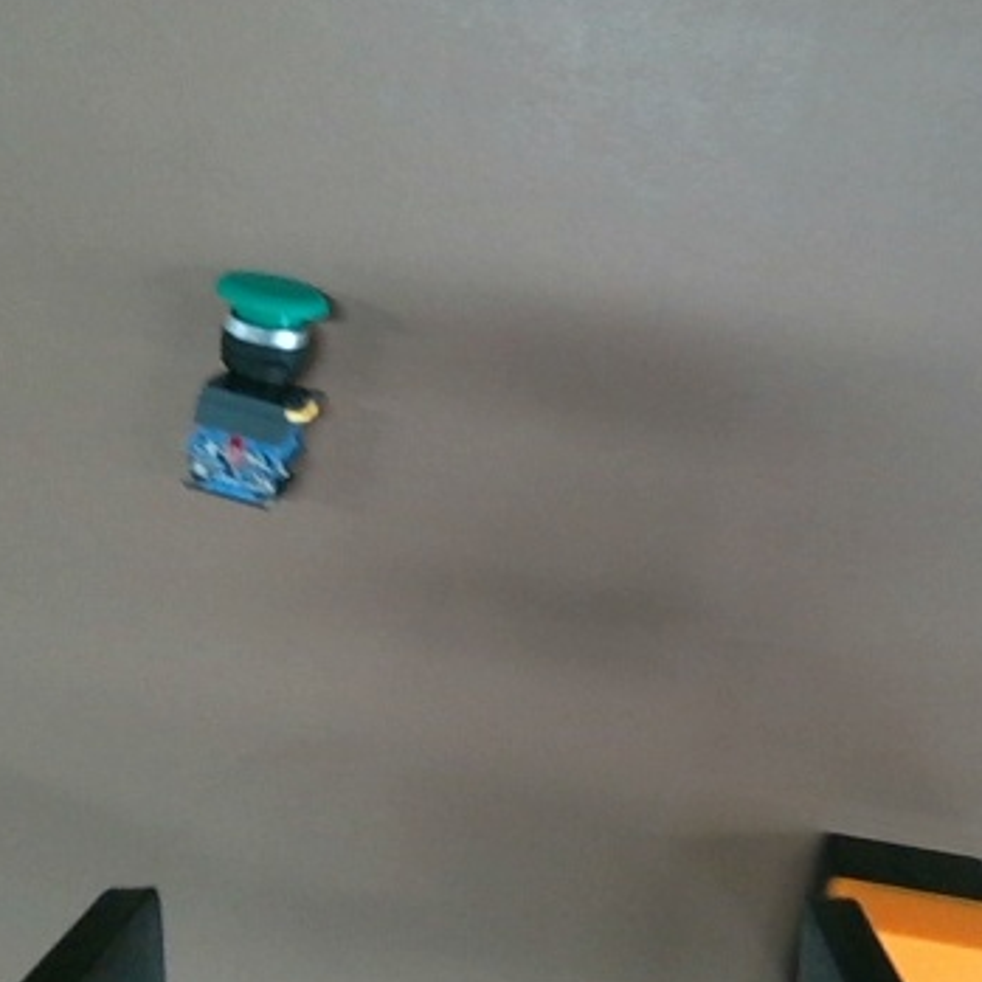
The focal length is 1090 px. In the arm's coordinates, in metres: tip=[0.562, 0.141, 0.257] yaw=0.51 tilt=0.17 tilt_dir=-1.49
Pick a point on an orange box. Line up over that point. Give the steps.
Orange box: at (941, 955)
Going straight down, the gripper lands at: (578, 500)
Error right in the picture ≈ 0.133 m
Error up in the picture ≈ -0.155 m
Picture right, in the arm's axes = (cos(yaw), sin(yaw)) = (cos(0.51), sin(0.51)) = (0.873, 0.488)
Picture up, in the arm's axes = (-sin(yaw), cos(yaw)) = (-0.488, 0.873)
Move = error right * picture right + error up * picture up = 0.133 * (0.873, 0.488) + (-0.155) * (-0.488, 0.873) = (0.192, -0.070) m
New position = tip + move = (0.562, 0.141) + (0.192, -0.070) = (0.754, 0.071) m
Length of the move = sqrt(0.192^2 + (-0.070)^2) = 0.204 m
Lined up already (within 0.02 m)? 0.204 >= 0.02, so no
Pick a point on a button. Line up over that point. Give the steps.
Button: at (274, 302)
Going straight down, the gripper lands at: (578, 500)
Error right in the picture ≈ -0.102 m
Error up in the picture ≈ 0.076 m
Picture right, in the arm's axes = (cos(yaw), sin(yaw)) = (cos(0.51), sin(0.51)) = (0.873, 0.488)
Picture up, in the arm's axes = (-sin(yaw), cos(yaw)) = (-0.488, 0.873)
Move = error right * picture right + error up * picture up = -0.102 * (0.873, 0.488) + 0.076 * (-0.488, 0.873) = (-0.126, 0.017) m
New position = tip + move = (0.562, 0.141) + (-0.126, 0.017) = (0.436, 0.158) m
Length of the move = sqrt((-0.126)^2 + 0.017^2) = 0.127 m
Lined up already (within 0.02 m)? 0.127 >= 0.02, so no
